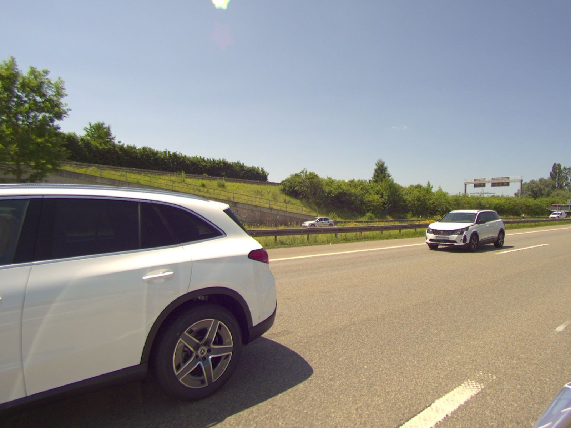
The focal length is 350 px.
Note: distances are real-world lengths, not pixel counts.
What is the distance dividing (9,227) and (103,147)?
54.7m

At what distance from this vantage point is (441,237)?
1420 centimetres

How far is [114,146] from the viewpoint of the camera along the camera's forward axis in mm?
52275

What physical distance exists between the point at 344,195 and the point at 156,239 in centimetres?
5276

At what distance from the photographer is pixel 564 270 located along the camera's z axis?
29.5ft

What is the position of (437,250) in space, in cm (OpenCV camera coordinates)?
(589, 135, 1361)

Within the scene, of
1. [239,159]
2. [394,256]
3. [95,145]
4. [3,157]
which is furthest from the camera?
[239,159]

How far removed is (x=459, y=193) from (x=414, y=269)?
6735cm

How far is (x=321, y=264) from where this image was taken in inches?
394

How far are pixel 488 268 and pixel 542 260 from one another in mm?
2811

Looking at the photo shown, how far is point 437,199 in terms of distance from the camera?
6560cm

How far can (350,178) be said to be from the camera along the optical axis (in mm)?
59682

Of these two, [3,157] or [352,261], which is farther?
[3,157]

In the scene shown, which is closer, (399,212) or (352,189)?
(352,189)

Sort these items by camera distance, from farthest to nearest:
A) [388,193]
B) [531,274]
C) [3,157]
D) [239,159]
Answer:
[239,159], [388,193], [3,157], [531,274]

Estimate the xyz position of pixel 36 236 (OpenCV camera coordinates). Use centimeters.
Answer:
(-159, 14, 229)

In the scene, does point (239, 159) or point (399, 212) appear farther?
point (239, 159)

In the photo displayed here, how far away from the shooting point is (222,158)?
2536 inches

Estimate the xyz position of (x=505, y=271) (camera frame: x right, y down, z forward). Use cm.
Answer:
(546, 138, 870)

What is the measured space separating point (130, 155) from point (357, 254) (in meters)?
51.1

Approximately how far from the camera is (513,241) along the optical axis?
1776cm

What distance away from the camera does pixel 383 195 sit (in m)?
60.7

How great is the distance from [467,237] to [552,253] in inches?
111
